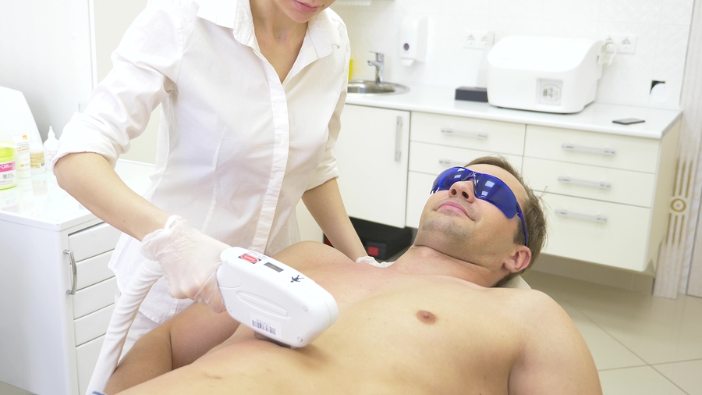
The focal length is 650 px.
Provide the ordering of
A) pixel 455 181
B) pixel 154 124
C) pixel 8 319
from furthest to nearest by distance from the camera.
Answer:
pixel 154 124, pixel 8 319, pixel 455 181

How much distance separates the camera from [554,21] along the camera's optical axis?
138 inches

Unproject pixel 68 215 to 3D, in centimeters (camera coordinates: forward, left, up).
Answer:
(211, 93, -6)

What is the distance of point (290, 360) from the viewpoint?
106 cm

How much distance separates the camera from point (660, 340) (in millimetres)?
3029

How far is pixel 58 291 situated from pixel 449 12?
2634 millimetres

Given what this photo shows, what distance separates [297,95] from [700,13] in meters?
2.61

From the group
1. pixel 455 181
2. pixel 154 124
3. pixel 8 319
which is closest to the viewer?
pixel 455 181

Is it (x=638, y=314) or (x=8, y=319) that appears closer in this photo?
(x=8, y=319)

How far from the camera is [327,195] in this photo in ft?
5.53

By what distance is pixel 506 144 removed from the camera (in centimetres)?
309

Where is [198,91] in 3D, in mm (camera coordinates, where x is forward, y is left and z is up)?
(1270, 300, 208)

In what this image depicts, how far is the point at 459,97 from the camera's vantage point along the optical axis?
3443 mm

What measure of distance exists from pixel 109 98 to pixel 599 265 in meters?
3.19

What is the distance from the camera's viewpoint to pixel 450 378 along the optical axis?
1.20 m

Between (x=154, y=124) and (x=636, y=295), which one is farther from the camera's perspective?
(x=636, y=295)

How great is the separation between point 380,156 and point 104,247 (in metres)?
1.60

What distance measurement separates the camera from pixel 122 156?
112 inches

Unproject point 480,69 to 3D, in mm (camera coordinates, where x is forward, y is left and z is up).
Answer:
(3713, -747, 738)

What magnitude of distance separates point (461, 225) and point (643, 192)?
65.1 inches

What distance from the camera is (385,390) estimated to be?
1105mm

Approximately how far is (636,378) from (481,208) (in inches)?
63.6

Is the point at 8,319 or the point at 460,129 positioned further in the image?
the point at 460,129
